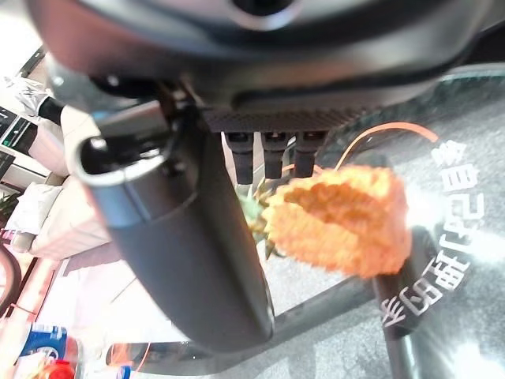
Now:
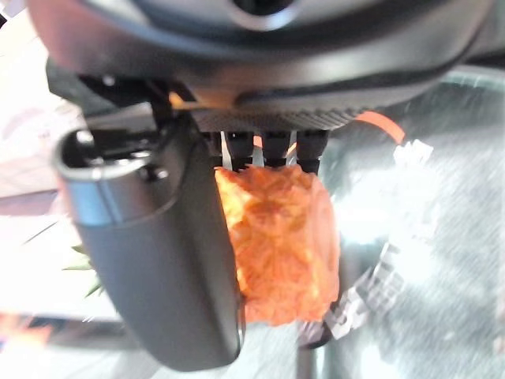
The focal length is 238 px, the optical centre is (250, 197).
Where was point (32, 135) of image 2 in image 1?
hidden
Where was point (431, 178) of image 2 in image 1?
[469, 170]
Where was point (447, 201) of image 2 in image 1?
[487, 188]
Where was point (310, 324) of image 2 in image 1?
[394, 308]
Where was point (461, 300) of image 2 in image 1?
out of view
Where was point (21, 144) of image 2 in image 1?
hidden
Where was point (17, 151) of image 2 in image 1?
hidden
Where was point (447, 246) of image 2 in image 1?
[496, 226]
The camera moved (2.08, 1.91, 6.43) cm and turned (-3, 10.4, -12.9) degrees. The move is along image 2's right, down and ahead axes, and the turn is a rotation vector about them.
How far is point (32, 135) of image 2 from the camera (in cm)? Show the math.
Match in image 1: hidden, so can't triangulate
Depth ≈ 62.0 cm
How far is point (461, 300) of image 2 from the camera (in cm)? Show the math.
Match in image 1: out of view, so can't triangulate
Depth ≈ 13.7 cm
